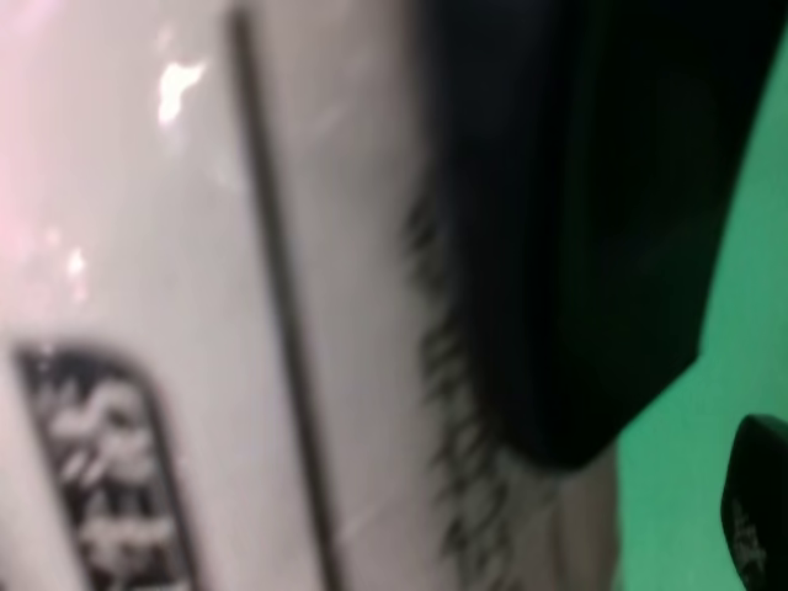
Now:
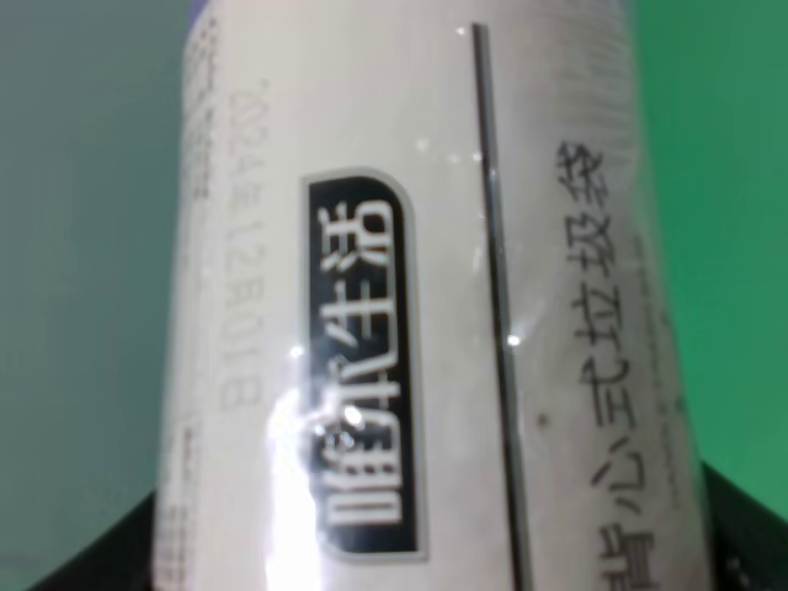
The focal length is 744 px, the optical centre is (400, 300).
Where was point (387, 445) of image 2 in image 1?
moved
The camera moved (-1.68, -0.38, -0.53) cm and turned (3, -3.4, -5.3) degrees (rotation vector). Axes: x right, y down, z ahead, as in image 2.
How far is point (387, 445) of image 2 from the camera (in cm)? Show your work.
In image 1: it moved, so can't triangulate
Estimated depth ≈ 7.1 cm
